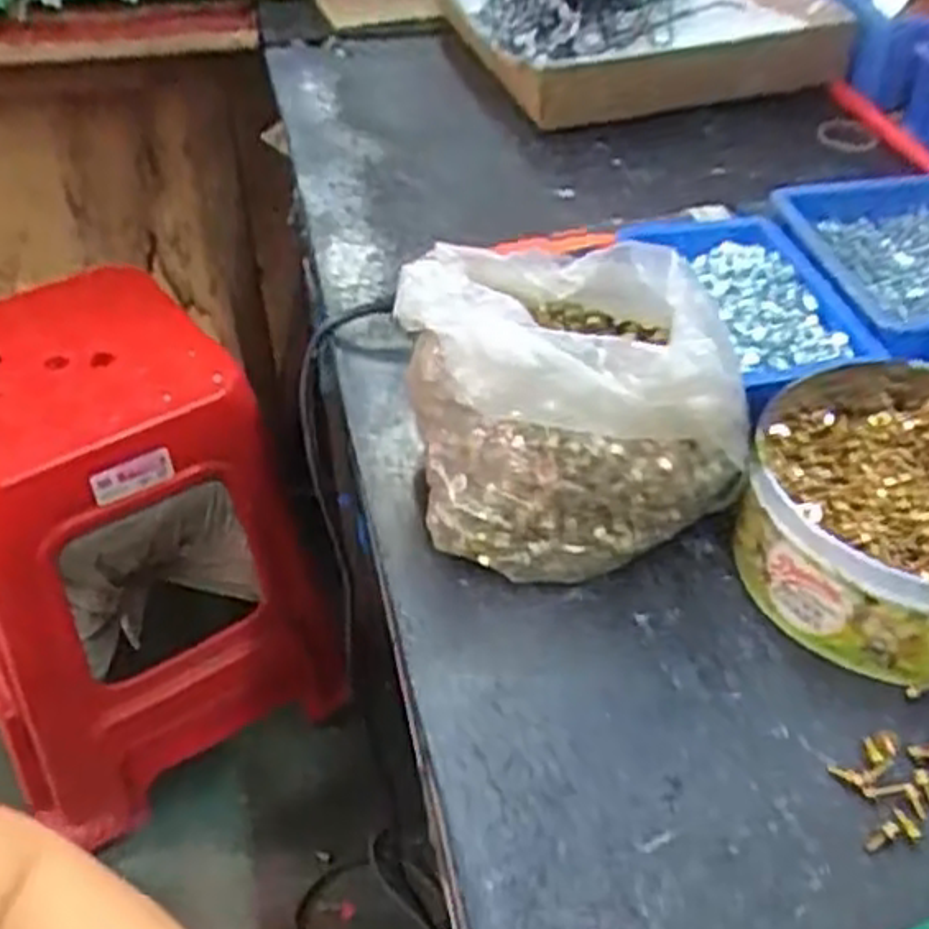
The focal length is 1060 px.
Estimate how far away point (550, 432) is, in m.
0.44
